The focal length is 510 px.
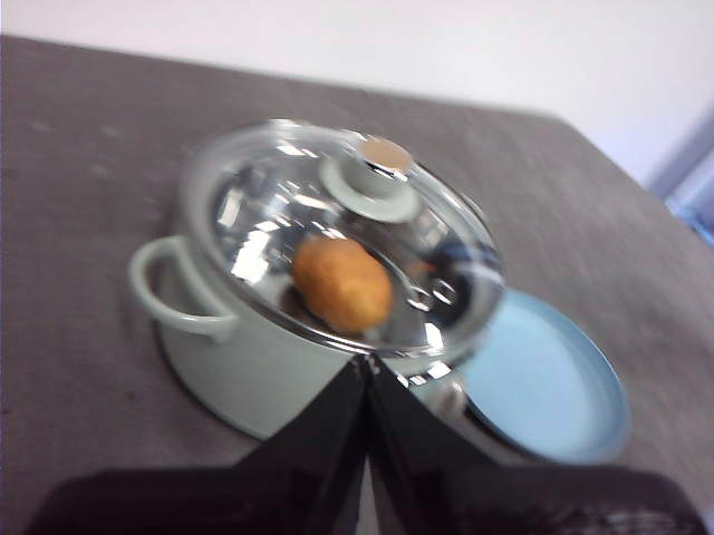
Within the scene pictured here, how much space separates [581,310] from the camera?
2.049 feet

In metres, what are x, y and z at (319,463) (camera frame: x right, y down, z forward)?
(-0.007, 0.031, 0.079)

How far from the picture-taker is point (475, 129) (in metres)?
0.92

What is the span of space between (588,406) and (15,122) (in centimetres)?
65.0

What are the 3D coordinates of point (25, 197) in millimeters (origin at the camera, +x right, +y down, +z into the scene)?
(-305, -63, 456)

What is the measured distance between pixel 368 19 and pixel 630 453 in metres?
0.71

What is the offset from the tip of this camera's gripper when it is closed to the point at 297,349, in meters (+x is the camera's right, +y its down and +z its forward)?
(-0.038, 0.019, 0.150)

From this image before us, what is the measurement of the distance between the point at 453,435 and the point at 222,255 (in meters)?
0.23

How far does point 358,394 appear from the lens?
0.354ft

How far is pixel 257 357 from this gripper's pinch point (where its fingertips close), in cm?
17.6

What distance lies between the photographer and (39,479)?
11.98 inches

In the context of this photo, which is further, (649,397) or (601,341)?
(601,341)

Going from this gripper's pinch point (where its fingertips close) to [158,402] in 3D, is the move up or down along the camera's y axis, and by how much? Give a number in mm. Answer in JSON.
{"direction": "down", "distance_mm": 70}

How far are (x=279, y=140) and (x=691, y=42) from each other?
117.1 cm

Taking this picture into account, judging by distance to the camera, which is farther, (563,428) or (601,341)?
(601,341)

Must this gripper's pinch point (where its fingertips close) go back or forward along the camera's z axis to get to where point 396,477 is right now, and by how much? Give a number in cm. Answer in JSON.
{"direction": "back", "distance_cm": 4.8}

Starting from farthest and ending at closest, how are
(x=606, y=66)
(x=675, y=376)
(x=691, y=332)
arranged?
(x=606, y=66), (x=691, y=332), (x=675, y=376)

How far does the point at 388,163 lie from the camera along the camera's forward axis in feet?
1.06

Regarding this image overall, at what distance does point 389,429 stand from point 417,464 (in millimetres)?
14

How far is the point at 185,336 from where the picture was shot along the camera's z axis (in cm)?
32.6

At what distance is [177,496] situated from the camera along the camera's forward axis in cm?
5.4

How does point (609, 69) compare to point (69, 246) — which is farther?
point (609, 69)

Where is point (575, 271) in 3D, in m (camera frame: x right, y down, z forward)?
(0.282, 0.004, 0.684)

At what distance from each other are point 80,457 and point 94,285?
0.15 meters

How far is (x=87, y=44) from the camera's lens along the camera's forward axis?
2.262 ft

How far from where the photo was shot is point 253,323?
0.28 meters

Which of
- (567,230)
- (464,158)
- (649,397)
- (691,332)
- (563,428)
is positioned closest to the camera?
(563,428)
